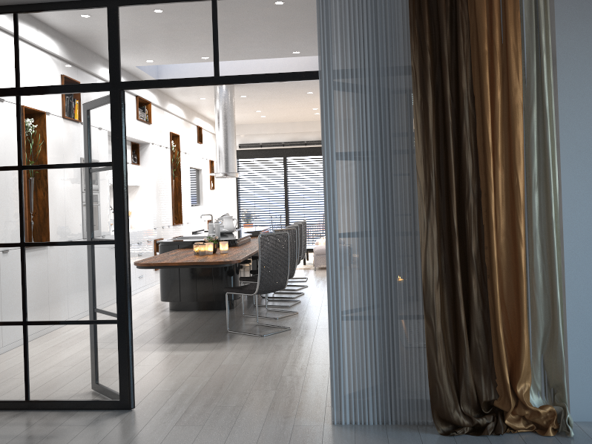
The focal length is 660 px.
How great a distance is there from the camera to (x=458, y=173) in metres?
3.81

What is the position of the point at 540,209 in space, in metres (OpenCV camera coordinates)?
(1.39, -0.08, 3.79)

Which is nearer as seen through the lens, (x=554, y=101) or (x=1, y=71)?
(x=554, y=101)

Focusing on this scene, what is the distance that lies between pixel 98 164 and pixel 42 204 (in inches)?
18.4

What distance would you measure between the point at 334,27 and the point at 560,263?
189cm

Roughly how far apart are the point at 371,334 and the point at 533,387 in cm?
96

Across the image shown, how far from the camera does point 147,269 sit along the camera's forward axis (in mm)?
10609

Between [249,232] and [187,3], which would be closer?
[187,3]

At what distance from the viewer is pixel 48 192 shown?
4322mm

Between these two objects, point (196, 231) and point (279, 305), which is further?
point (196, 231)

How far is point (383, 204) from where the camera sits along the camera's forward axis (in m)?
3.92

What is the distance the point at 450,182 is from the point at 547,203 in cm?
56

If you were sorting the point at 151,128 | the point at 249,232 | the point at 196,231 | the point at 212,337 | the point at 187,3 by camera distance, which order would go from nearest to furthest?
the point at 187,3, the point at 212,337, the point at 249,232, the point at 151,128, the point at 196,231

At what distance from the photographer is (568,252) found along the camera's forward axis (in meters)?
3.87

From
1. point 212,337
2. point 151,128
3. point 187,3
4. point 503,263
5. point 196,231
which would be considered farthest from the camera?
point 196,231

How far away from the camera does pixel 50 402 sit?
4.36 meters

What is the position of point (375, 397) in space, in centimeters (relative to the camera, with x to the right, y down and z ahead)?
(47, 103, 392)

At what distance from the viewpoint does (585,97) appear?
383cm

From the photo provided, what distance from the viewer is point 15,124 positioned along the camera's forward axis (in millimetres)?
4325

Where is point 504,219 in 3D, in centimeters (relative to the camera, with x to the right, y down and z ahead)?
(119, -2, 380)

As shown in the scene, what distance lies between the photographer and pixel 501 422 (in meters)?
3.72

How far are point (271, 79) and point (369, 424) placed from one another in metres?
2.19

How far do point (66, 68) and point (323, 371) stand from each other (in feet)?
9.57
